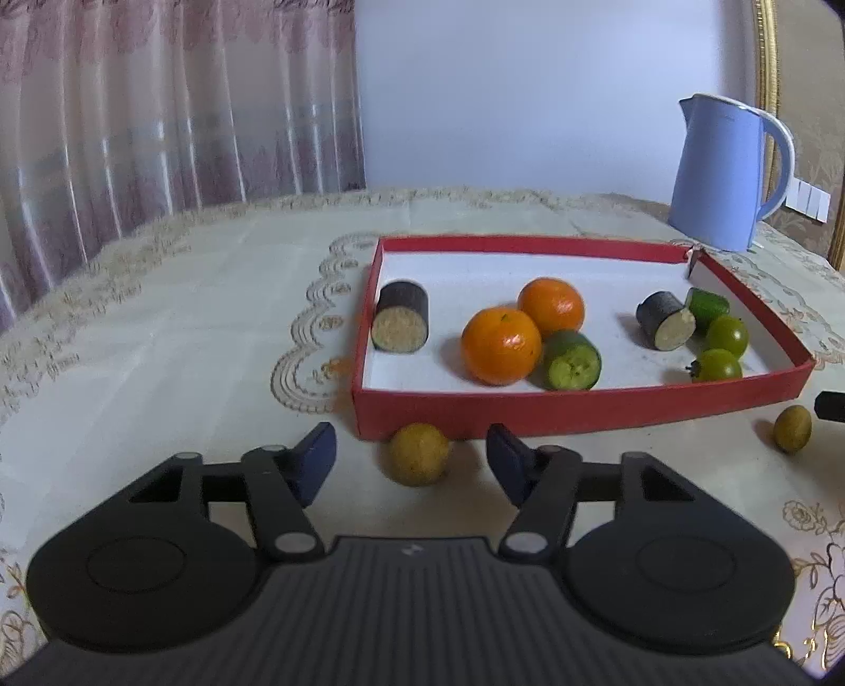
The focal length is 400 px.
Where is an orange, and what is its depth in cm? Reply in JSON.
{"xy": [500, 341], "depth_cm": 19.5}
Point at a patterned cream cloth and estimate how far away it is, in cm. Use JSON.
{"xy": [206, 332], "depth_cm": 26.5}
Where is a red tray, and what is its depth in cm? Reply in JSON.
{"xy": [491, 275], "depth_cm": 32.2}
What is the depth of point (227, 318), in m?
0.281
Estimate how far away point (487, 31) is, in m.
0.881
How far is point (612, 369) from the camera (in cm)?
22.1
